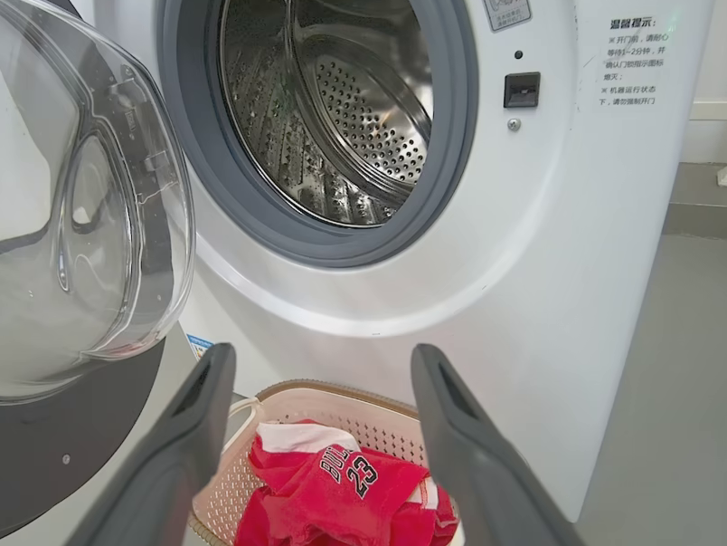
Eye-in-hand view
The spot at x=361, y=3 — depth? Tell me briefly.
Answer: It's 72.5 centimetres away.
does the spot at x=30, y=135 exceed 60 centimetres in distance from the camera
Answer: no
If you stretched a string from the spot at x=361, y=3 straight to the spot at x=621, y=458, how long would it be? Tell me briefly.
Answer: Best guess: 75.2 centimetres.
So is the spot at x=573, y=371 further from the camera than 20 centimetres, would you say?
Answer: yes
does the camera sit more than 30 centimetres from the spot at x=358, y=502
Answer: yes
Could you estimate how far the spot at x=344, y=529 is from the camera? Tell me briefly.
Answer: Looks like 39.0 centimetres.
